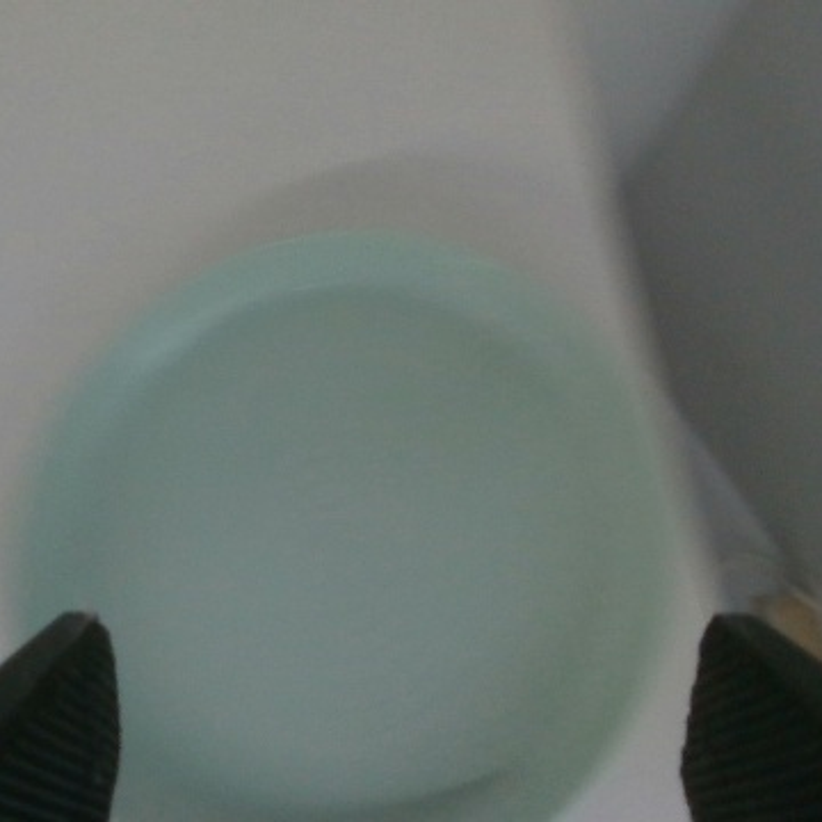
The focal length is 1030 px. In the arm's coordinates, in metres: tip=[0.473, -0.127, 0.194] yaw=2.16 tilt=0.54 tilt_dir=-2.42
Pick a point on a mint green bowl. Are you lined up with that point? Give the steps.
Mint green bowl: pixel (350, 517)
Going straight down, the gripper lands at: (417, 640)
Offset right in the picture ≈ -0.020 m
Offset up in the picture ≈ 0.036 m
Picture right, in the arm's axes = (cos(yaw), sin(yaw)) = (cos(2.16), sin(2.16)) = (-0.556, 0.831)
Picture up, in the arm's axes = (-sin(yaw), cos(yaw)) = (-0.831, -0.556)
Move = offset right × picture right + offset up × picture up = -0.020 × (-0.556, 0.831) + 0.036 × (-0.831, -0.556) = (-0.019, -0.037) m
New position = tip + move = (0.473, -0.127) + (-0.019, -0.037) = (0.454, -0.164) m
Distance to move = √((-0.019)² + (-0.037)²) = 0.042 m
Lined up (within 0.02 m)? 0.042 ≥ 0.02, so no
